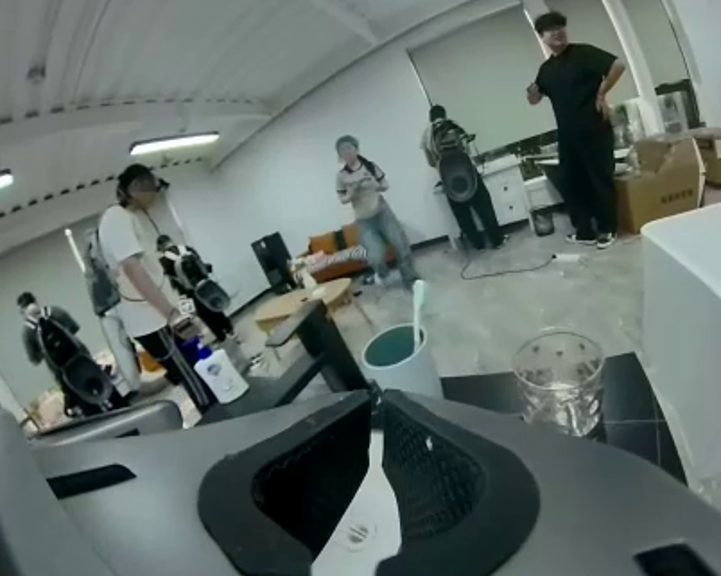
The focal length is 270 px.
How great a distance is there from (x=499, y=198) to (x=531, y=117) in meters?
1.205

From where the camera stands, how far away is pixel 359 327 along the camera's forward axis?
7.820 feet

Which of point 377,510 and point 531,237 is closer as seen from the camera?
point 377,510

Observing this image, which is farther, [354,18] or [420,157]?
[420,157]

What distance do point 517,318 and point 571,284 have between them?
1.564ft

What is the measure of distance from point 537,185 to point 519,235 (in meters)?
0.685

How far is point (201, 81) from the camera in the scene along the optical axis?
7.188 feet

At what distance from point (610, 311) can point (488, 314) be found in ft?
2.462

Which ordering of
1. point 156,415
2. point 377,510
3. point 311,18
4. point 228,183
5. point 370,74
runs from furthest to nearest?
point 228,183
point 370,74
point 311,18
point 377,510
point 156,415

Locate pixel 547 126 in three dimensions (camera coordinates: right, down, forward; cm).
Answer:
(222.0, -189.0, 244.6)

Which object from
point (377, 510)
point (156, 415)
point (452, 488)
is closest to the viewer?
point (452, 488)

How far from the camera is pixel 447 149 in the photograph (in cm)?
219.2

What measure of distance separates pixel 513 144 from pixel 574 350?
11.345 feet

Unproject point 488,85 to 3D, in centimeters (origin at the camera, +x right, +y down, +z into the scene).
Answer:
(150.6, -239.2, 248.3)

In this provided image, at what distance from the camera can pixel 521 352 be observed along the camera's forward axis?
264 mm

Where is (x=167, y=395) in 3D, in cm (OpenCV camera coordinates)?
(-224.3, 128.5, 274.7)

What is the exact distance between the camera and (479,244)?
264.0 cm

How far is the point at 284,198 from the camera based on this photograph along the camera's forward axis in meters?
4.210

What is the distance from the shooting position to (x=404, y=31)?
231.2 centimetres

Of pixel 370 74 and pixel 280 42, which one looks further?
pixel 370 74

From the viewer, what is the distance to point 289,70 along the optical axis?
2758 mm

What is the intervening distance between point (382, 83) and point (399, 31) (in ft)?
2.238

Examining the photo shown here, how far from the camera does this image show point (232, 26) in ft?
5.238
